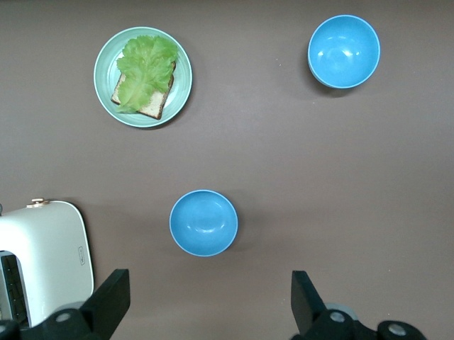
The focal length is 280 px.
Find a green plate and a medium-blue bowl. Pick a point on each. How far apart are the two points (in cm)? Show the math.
Green plate: pixel (106, 74), depth: about 55.9 cm
Medium-blue bowl: pixel (344, 45), depth: about 54.7 cm
Offset across the image: about 48.5 cm
Depth offset = 55.9 - 54.7 = 1.2 cm
Distance = sqrt(offset across the image^2 + depth offset^2) = sqrt(48.5^2 + 1.2^2) = 48.5 cm
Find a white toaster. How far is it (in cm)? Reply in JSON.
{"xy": [46, 270], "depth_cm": 45.9}
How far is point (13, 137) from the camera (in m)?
0.588
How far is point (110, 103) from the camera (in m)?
0.559
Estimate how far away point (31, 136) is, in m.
0.586
